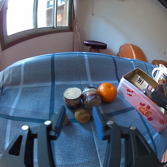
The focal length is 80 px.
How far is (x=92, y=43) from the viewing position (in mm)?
1681

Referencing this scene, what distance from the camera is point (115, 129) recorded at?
63 millimetres

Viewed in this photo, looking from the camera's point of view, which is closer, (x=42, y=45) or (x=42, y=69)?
(x=42, y=69)

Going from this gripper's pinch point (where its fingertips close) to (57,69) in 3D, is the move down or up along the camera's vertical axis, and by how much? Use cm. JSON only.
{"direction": "up", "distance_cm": 8.3}

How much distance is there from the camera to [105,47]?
178.0 centimetres

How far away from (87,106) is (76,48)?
227.4 centimetres

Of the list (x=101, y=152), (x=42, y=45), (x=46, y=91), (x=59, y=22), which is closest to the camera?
(x=101, y=152)

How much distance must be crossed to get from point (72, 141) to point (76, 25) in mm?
2372

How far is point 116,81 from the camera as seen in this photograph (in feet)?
0.81

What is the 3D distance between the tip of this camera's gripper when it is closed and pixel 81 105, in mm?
38

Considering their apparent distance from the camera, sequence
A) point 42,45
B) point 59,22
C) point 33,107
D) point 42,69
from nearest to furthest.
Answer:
point 33,107
point 42,69
point 42,45
point 59,22

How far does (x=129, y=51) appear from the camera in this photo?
1125 mm

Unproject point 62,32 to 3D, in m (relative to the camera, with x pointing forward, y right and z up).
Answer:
(1.433, -0.444, 1.150)

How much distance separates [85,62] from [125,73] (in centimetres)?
15.7

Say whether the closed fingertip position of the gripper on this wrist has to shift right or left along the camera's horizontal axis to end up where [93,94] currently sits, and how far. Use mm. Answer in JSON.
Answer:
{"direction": "right", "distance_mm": 27}

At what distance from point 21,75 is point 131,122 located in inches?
12.79

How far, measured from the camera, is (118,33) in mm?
1767

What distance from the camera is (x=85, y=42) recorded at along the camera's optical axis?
5.648ft

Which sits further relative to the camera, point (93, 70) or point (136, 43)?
point (136, 43)

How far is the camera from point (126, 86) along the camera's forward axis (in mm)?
180

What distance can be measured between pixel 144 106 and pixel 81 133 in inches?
6.24

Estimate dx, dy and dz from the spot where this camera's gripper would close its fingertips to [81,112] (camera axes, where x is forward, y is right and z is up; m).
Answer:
(0.003, 0.005, -0.008)

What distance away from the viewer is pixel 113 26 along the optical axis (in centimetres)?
170.0

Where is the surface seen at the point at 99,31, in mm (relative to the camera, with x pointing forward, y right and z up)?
(1920, 481, 1518)

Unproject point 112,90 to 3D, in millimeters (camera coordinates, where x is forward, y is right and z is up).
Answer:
(165, 64, -16)

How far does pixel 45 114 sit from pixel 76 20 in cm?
236.5

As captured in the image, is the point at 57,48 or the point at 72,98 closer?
the point at 72,98
